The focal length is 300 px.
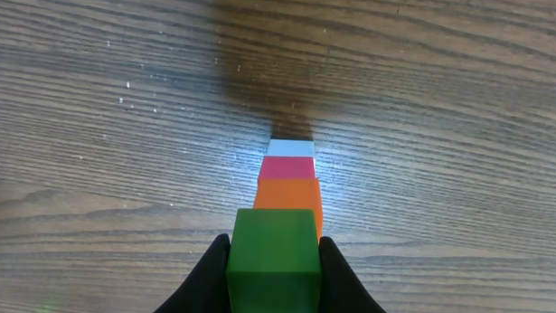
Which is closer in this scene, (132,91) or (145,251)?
(132,91)

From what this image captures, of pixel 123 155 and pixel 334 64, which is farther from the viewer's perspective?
pixel 123 155

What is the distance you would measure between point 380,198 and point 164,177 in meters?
0.142

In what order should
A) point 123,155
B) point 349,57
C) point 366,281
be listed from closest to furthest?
1. point 349,57
2. point 123,155
3. point 366,281

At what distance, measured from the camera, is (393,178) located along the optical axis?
0.185m

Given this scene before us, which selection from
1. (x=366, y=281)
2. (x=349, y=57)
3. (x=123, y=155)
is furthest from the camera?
(x=366, y=281)

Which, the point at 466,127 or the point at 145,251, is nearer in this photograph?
the point at 466,127

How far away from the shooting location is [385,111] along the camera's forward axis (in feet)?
0.555

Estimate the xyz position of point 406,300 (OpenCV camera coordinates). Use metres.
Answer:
(0.099, 0.111, 0.225)

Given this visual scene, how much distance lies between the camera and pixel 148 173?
0.635 feet

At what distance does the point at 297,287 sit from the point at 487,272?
199 millimetres

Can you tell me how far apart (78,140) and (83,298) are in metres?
0.144

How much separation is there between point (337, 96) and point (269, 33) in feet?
0.165

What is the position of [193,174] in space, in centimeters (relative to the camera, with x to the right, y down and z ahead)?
(-5.5, 1.1, 19.2)

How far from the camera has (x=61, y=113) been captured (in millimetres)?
180

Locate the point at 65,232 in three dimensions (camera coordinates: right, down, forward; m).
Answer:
(-0.157, 0.057, 0.217)

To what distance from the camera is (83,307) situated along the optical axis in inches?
9.75

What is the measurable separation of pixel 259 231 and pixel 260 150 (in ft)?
0.309

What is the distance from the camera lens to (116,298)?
0.241m

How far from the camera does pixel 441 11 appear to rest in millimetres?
148

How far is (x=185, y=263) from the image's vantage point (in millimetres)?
222

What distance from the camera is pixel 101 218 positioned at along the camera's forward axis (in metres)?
0.210

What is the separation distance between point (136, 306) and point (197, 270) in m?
0.214
